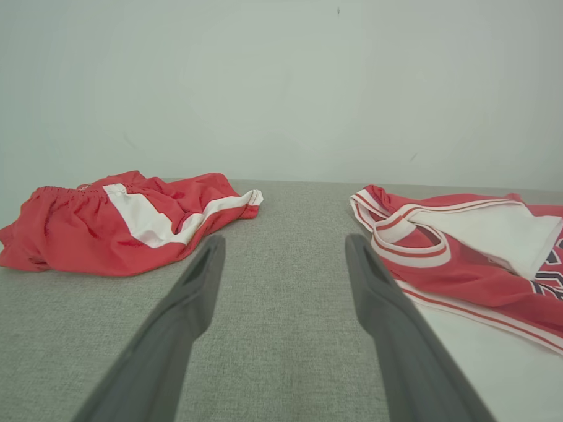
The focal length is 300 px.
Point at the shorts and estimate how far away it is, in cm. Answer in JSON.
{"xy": [89, 229], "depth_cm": 28.3}
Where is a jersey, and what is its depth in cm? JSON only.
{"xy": [503, 291], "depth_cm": 22.0}
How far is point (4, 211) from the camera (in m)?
0.646
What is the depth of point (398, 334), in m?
0.071
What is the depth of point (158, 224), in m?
0.291
